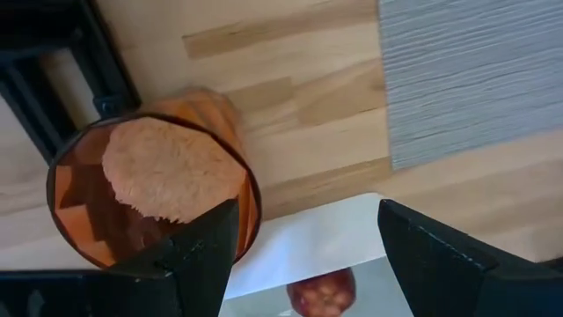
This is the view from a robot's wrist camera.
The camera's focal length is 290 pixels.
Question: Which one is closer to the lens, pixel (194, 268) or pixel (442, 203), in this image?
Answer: Looks like pixel (194, 268).

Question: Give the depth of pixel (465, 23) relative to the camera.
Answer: The camera is 20.6 centimeters from pixel (465, 23).

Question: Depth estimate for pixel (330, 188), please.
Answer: I'd say 25.6 centimeters.

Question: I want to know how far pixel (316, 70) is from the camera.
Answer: The camera is 20.9 centimeters from pixel (316, 70).

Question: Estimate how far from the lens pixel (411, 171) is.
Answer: Close to 25.7 centimeters.

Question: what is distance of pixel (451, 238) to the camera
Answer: The depth is 7.3 centimeters.

